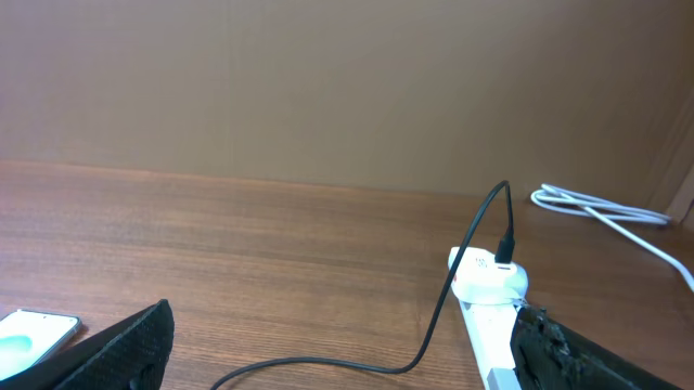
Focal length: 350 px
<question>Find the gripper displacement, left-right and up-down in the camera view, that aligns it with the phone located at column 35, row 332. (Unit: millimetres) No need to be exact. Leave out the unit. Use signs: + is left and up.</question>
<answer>+268, -163</answer>
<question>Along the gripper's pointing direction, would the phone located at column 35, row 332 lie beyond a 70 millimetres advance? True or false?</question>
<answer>true</answer>
